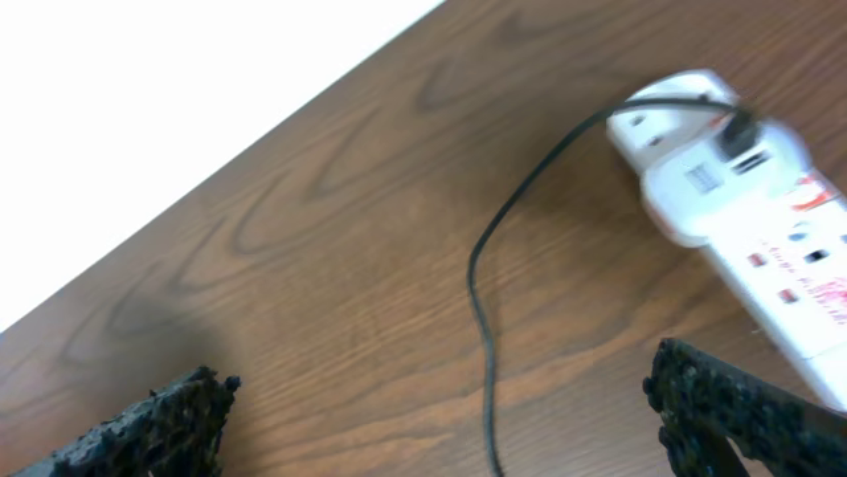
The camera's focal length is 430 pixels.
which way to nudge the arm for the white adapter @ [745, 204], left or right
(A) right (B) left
A
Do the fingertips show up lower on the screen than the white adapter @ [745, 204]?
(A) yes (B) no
A
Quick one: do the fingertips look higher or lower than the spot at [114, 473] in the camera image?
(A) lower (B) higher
B
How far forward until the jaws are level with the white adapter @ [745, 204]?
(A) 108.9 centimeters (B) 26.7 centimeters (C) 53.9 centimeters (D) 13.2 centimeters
D
